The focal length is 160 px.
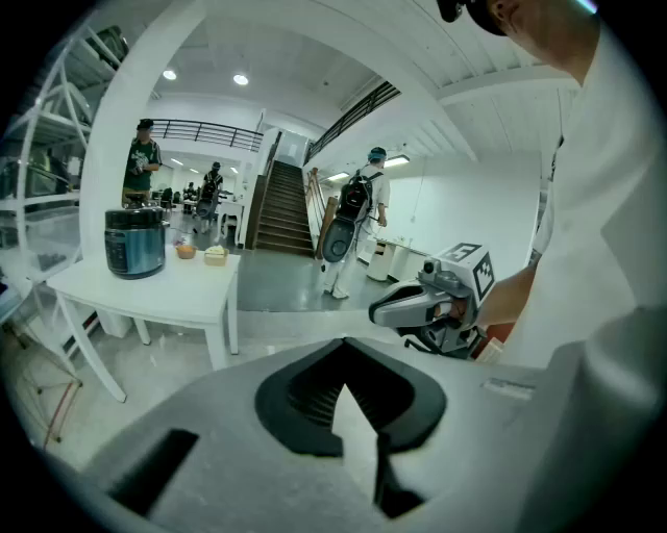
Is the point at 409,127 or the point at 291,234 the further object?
the point at 291,234

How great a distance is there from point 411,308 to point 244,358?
49.20 inches

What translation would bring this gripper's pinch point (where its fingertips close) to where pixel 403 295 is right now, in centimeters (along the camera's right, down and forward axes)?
(9.2, -0.8, 11.6)

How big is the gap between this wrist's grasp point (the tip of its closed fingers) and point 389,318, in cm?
8.0

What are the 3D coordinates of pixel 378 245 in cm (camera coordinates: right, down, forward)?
(77.3, -37.1, 287.5)

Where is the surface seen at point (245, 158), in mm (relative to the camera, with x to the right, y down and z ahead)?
(-3313, -3838, 4568)

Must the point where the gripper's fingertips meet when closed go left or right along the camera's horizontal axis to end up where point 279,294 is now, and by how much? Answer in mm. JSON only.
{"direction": "left", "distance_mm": 629}

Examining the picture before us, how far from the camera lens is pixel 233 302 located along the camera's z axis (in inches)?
35.50

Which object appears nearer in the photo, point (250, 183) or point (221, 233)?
point (250, 183)

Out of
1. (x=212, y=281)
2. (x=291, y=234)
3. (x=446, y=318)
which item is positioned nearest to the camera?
(x=446, y=318)

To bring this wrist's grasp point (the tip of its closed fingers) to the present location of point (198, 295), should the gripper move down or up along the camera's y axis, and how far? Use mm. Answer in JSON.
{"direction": "down", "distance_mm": 50}

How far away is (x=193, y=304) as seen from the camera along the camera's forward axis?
38.2 cm

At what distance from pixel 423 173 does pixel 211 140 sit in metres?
6.85

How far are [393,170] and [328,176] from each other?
7.803ft

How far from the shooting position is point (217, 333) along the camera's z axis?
41.6cm

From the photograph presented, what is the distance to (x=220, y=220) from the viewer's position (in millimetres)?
2404

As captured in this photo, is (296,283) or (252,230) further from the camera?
(252,230)

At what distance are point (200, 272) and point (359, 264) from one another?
334.2cm

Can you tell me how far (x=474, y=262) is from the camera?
6.39 inches

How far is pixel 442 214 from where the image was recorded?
2271 mm

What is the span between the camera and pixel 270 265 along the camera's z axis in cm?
226.1

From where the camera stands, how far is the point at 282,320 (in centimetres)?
130.3

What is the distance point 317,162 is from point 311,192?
1.03m

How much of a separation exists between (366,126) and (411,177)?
4.364 ft

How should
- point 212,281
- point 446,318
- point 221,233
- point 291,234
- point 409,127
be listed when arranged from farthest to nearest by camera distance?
point 291,234
point 221,233
point 409,127
point 212,281
point 446,318

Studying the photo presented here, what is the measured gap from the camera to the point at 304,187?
470.0 cm

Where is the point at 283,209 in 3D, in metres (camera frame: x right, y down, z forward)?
(-1.321, -1.369, 3.668)
